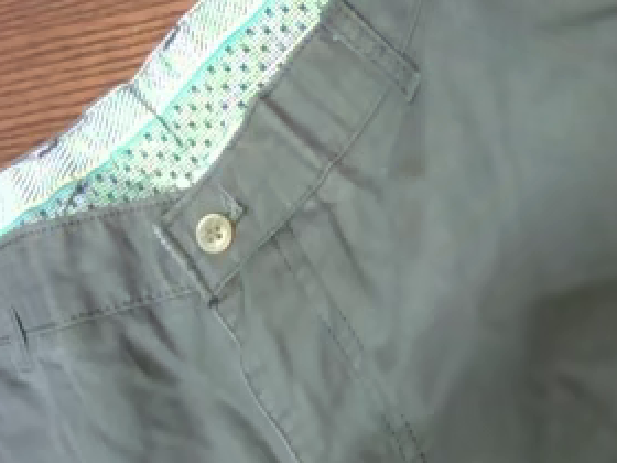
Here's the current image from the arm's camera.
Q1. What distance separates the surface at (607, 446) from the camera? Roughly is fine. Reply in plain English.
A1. 22 centimeters or so.

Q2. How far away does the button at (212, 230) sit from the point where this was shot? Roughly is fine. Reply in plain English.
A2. It's 28 centimeters away.

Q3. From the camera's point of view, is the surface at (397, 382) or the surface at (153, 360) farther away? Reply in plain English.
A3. It's the surface at (153, 360).

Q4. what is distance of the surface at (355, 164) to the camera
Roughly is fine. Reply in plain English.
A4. Estimated at 26 centimeters.

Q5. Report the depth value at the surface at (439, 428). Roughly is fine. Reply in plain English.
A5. The camera is 24 centimeters from the surface at (439, 428).

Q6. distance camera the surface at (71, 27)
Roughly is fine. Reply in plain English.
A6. The camera is 31 centimeters from the surface at (71, 27).

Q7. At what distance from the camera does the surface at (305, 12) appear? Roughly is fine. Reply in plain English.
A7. Somewhere near 27 centimeters.

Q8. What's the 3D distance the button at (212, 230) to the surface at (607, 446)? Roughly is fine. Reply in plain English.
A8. Roughly 16 centimeters.

